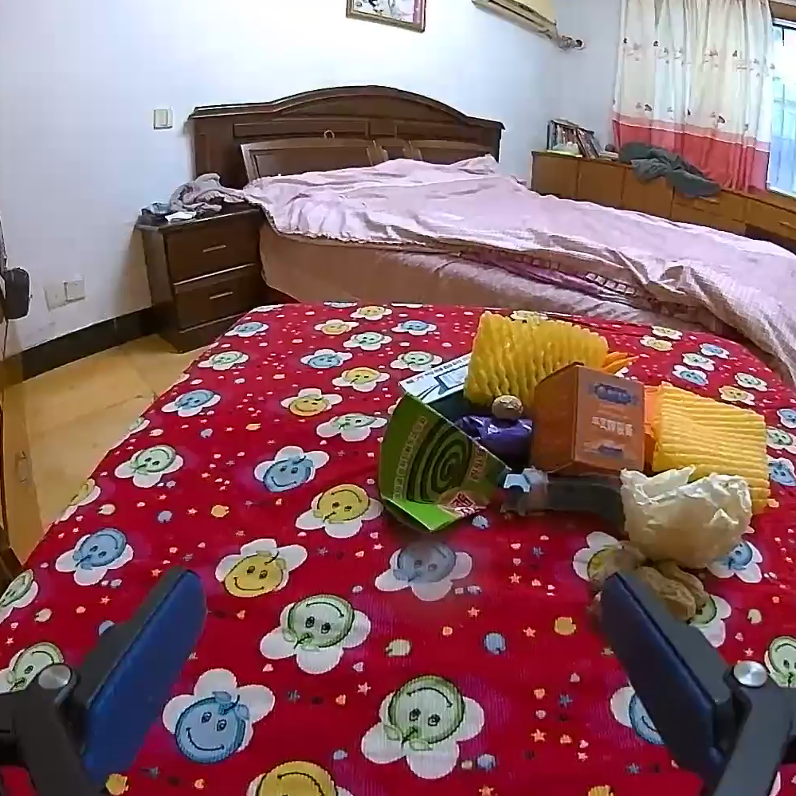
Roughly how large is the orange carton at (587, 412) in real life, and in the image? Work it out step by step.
Physical size ≈ 5.2 cm
Opposite edges: (587, 366), (587, 476)
Apparent size = 476 − 366 = 110 px
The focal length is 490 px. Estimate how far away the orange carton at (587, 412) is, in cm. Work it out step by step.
Depth = focal length × physical size ÷ apparent size = 490 × 5.2 ÷ 110 = 23.2 cm
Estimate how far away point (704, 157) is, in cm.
252.6
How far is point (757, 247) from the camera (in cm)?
153.8
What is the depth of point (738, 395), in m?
0.357
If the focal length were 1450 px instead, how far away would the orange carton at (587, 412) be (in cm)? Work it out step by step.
Depth = focal length × physical size ÷ apparent size = 1450 × 5.2 ÷ 110 = 68.5 cm
